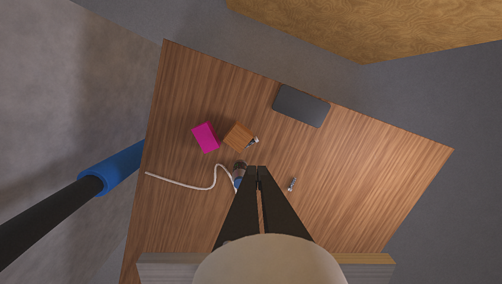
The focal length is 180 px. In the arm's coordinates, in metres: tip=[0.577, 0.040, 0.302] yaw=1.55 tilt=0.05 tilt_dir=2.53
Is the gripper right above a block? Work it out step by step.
Block: at (238, 136)
Where the gripper would land: (248, 117)
Error right in the picture ≈ -0.026 m
Error up in the picture ≈ -0.041 m
Picture right, in the arm's axes = (cos(yaw), sin(yaw)) = (cos(1.55), sin(1.55)) = (0.021, 1.000)
Picture up, in the arm's axes = (-sin(yaw), cos(yaw)) = (-1.000, 0.021)
Move = error right * picture right + error up * picture up = -0.026 * (0.021, 1.000) + (-0.041) * (-1.000, 0.021) = (0.040, -0.027) m
New position = tip + move = (0.577, 0.040) + (0.040, -0.027) = (0.617, 0.013) m
Distance to move = sqrt(0.040^2 + (-0.027)^2) = 0.048 m
Lined up (within 0.02 m)? 0.048 >= 0.02, so no
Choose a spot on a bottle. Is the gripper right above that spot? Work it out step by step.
Bottle: at (238, 172)
Where the gripper would land: (248, 117)
Error right in the picture ≈ -0.023 m
Error up in the picture ≈ -0.130 m
Picture right, in the arm's axes = (cos(yaw), sin(yaw)) = (cos(1.55), sin(1.55)) = (0.021, 1.000)
Picture up, in the arm's axes = (-sin(yaw), cos(yaw)) = (-1.000, 0.021)
Move = error right * picture right + error up * picture up = -0.023 * (0.021, 1.000) + (-0.130) * (-1.000, 0.021) = (0.130, -0.026) m
New position = tip + move = (0.577, 0.040) + (0.130, -0.026) = (0.707, 0.014) m
Distance to move = sqrt(0.130^2 + (-0.026)^2) = 0.133 m
Lined up (within 0.02 m)? 0.133 >= 0.02, so no
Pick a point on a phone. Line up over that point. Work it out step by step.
Phone: at (301, 106)
Where the gripper would land: (248, 117)
Error right in the picture ≈ 0.142 m
Error up in the picture ≈ 0.034 m
Picture right, in the arm's axes = (cos(yaw), sin(yaw)) = (cos(1.55), sin(1.55)) = (0.021, 1.000)
Picture up, in the arm's axes = (-sin(yaw), cos(yaw)) = (-1.000, 0.021)
Move = error right * picture right + error up * picture up = 0.142 * (0.021, 1.000) + 0.034 * (-1.000, 0.021) = (-0.031, 0.143) m
New position = tip + move = (0.577, 0.040) + (-0.031, 0.143) = (0.546, 0.183) m
Distance to move = sqrt((-0.031)^2 + 0.143^2) = 0.146 m
Lined up to begin with (within 0.02 m)? 0.146 >= 0.02, so no
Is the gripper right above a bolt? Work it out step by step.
Bolt: at (252, 141)
Where the gripper would land: (248, 117)
Error right in the picture ≈ 0.013 m
Error up in the picture ≈ -0.066 m
Picture right, in the arm's axes = (cos(yaw), sin(yaw)) = (cos(1.55), sin(1.55)) = (0.021, 1.000)
Picture up, in the arm's axes = (-sin(yaw), cos(yaw)) = (-1.000, 0.021)
Move = error right * picture right + error up * picture up = 0.013 * (0.021, 1.000) + (-0.066) * (-1.000, 0.021) = (0.066, 0.012) m
New position = tip + move = (0.577, 0.040) + (0.066, 0.012) = (0.643, 0.052) m
Distance to move = sqrt(0.066^2 + 0.012^2) = 0.067 m
Lined up (within 0.02 m)? 0.067 >= 0.02, so no
